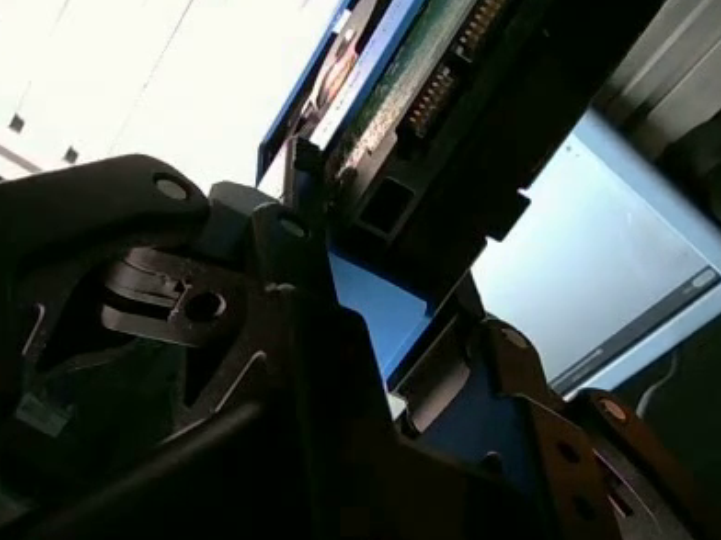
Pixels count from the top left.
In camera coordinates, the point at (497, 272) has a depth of 0.474 m.
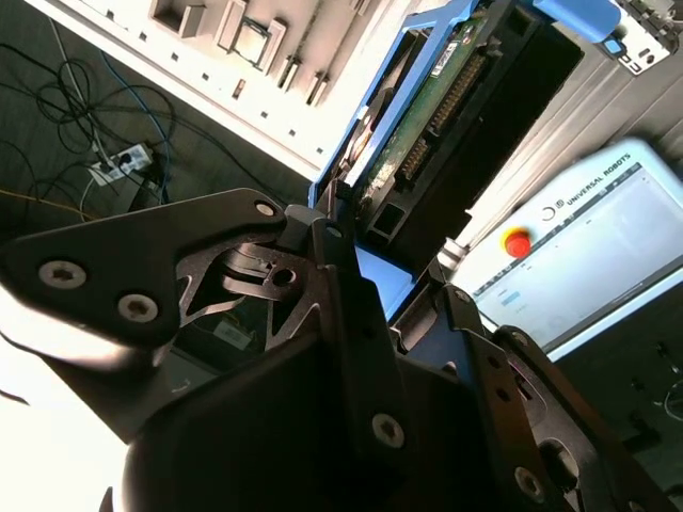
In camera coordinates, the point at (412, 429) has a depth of 0.071 m.
